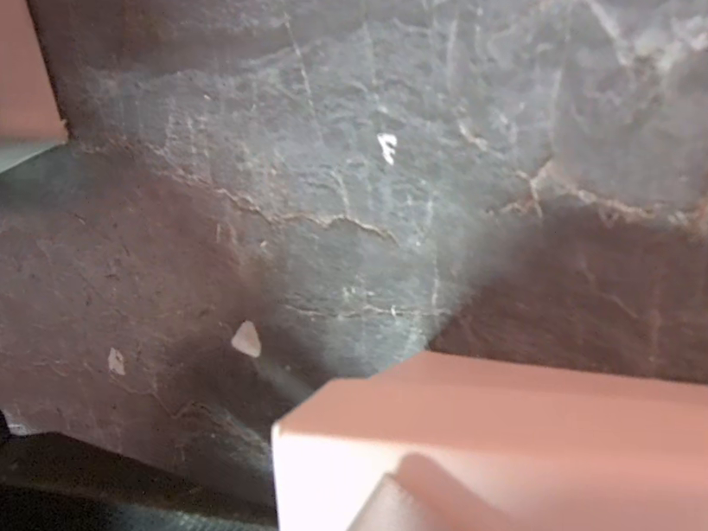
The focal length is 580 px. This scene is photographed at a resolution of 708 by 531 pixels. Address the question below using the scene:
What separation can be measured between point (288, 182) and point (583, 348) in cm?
7.4

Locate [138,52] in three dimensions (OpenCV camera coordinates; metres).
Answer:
(-0.046, -0.045, 0.162)

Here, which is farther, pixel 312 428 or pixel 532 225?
pixel 532 225

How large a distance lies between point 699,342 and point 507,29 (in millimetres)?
64

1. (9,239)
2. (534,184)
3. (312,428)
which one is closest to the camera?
(312,428)

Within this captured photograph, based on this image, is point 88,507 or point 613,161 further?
point 88,507

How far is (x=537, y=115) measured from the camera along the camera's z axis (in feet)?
0.35

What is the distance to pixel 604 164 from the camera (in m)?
0.10

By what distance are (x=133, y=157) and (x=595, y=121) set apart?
0.12 meters

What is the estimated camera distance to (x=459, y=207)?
117 mm

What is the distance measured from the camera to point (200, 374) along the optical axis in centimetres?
16.6

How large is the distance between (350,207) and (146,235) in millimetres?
62

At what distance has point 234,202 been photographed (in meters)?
0.15

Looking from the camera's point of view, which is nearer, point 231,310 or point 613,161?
point 613,161

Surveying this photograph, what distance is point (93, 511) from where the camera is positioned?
0.13 meters

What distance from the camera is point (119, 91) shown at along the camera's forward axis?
168 millimetres

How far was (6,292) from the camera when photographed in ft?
0.68

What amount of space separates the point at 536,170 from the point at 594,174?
0.01 m

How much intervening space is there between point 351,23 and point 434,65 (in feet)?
0.07

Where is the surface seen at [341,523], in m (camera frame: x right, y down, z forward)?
(-0.001, 0.032, 0.077)

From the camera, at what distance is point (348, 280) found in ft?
0.44

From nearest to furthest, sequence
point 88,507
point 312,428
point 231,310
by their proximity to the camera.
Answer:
point 312,428, point 88,507, point 231,310

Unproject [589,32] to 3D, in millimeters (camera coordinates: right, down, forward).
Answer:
(41, -38, 98)
